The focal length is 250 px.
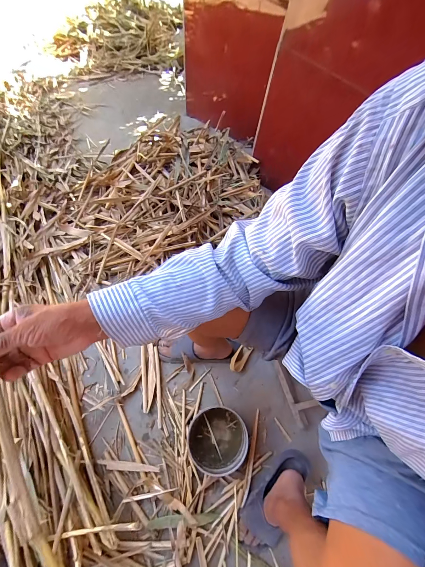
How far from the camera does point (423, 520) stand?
31.6 centimetres

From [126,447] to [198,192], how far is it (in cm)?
90.4

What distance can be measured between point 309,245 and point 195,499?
736mm

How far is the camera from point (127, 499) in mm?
659

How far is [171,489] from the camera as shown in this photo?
0.684 meters

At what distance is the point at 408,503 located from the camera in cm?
33.1

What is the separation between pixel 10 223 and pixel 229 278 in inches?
40.47

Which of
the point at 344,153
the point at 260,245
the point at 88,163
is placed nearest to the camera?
the point at 344,153

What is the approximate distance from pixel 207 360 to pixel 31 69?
8.471 feet

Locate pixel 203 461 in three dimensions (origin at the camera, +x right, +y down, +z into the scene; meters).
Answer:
(-0.025, 0.497, 0.711)

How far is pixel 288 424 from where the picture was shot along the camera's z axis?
775mm

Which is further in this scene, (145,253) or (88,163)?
(88,163)

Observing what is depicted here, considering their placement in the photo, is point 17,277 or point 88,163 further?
point 88,163

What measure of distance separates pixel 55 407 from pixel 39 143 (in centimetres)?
135.2

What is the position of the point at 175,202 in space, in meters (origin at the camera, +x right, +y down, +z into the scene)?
(-0.141, -0.313, 0.979)

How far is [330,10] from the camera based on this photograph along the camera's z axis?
152.5 cm

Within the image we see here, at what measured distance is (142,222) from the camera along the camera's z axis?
3.193 ft

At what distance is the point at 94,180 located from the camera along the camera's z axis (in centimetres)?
114.0

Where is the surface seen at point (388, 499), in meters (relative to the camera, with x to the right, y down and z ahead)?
(0.236, 0.290, 0.342)

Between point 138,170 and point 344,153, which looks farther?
point 138,170

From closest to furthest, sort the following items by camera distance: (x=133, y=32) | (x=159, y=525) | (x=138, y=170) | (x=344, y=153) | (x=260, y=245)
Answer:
(x=344, y=153) < (x=260, y=245) < (x=159, y=525) < (x=138, y=170) < (x=133, y=32)

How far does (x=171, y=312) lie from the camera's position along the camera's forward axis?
35.3 centimetres

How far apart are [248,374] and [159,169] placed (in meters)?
0.892
